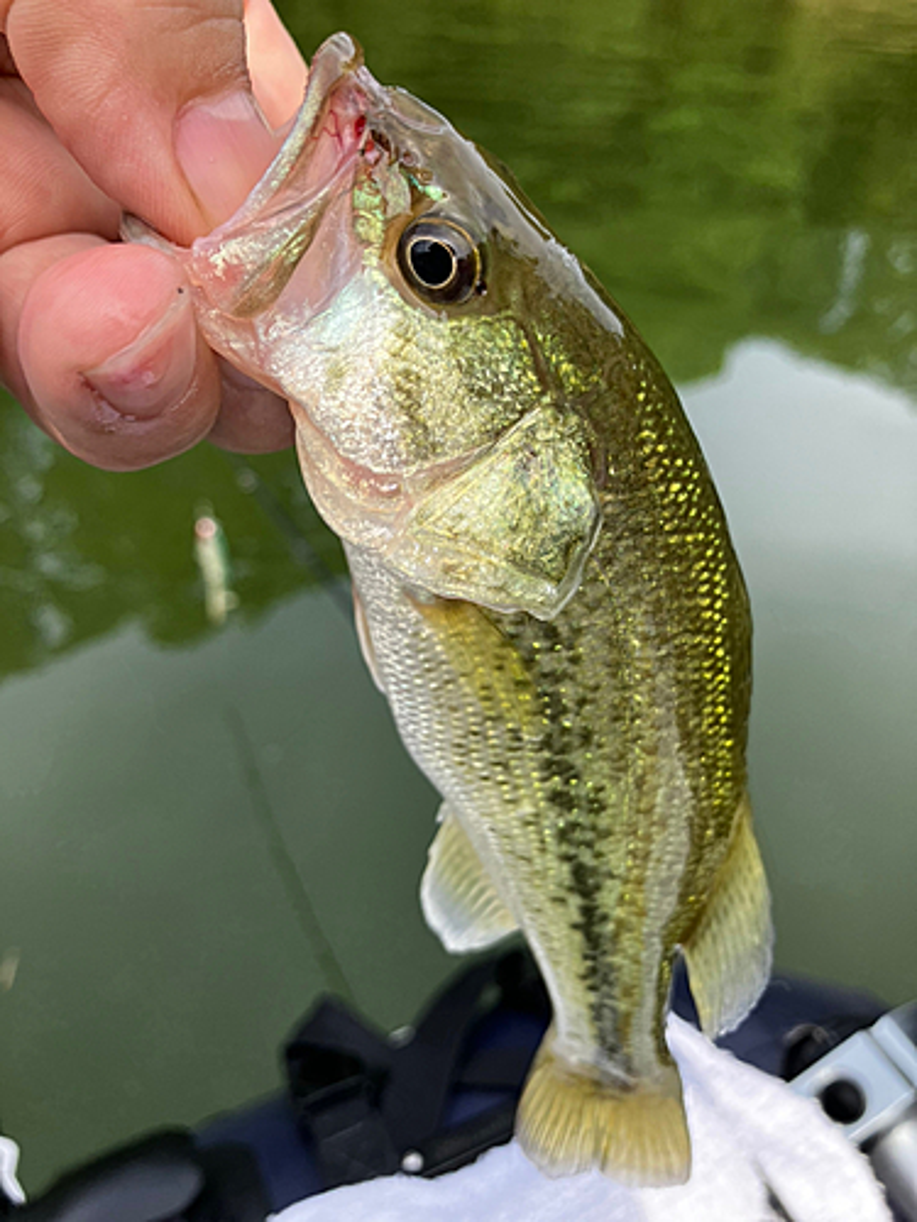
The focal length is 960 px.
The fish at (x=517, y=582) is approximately 58 mm in width.
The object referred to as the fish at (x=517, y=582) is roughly 180 mm long.
